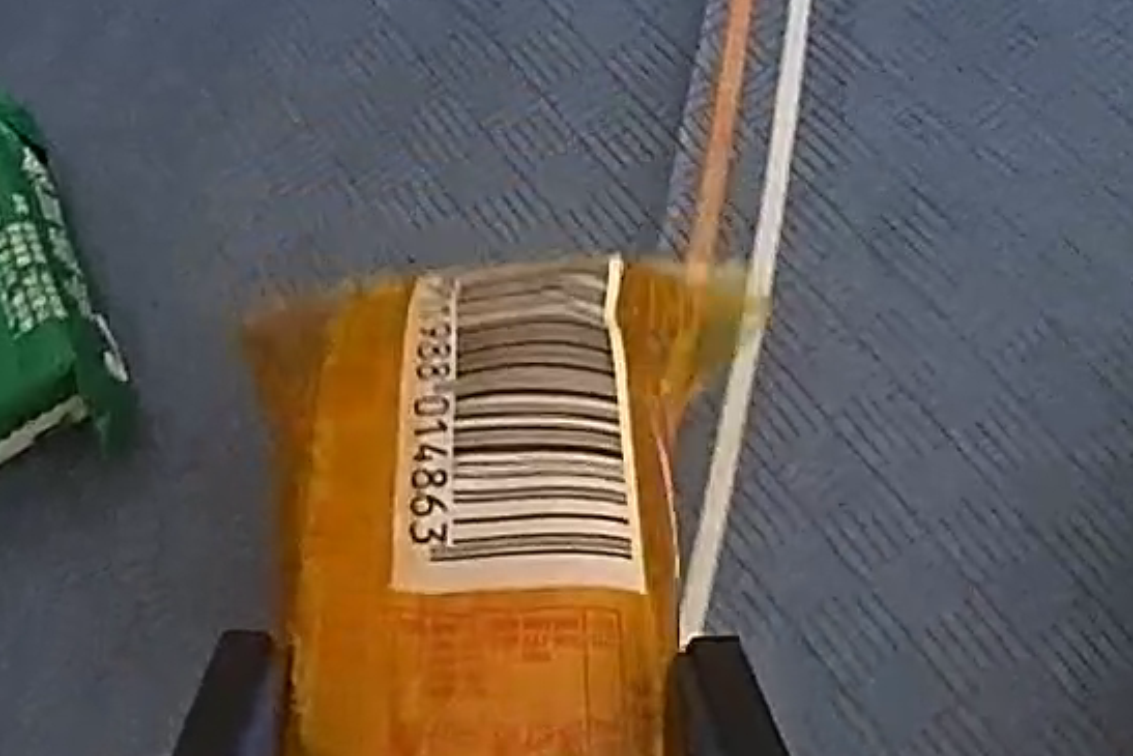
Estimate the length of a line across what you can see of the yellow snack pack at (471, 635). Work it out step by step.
Physical span ≈ 3.9 cm
Edge pixels: (279, 634), (679, 638)
Span in the image = √((679 - 279)² + (638 - 634)²) = 400 px
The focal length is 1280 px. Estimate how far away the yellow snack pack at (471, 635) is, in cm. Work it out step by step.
Depth = focal length × physical span / span in the image = 1280 × 3.9 / 400 = 12.5 cm
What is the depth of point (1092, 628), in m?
0.151
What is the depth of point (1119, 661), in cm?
14.8
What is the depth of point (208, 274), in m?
0.210
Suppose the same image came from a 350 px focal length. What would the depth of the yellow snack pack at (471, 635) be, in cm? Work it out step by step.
Depth = focal length × physical span / span in the image = 350 × 3.9 / 400 = 3.4 cm
